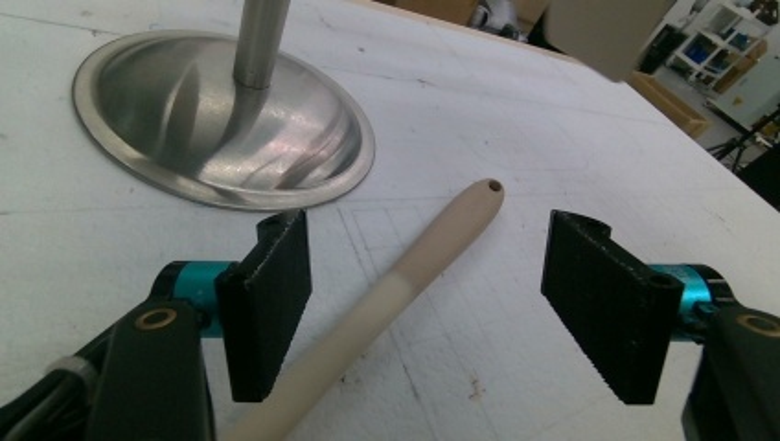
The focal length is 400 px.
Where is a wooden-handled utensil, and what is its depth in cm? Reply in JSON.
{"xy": [405, 280], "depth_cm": 16.0}
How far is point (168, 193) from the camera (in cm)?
15.8
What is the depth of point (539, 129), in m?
0.358
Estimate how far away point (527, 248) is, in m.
0.229
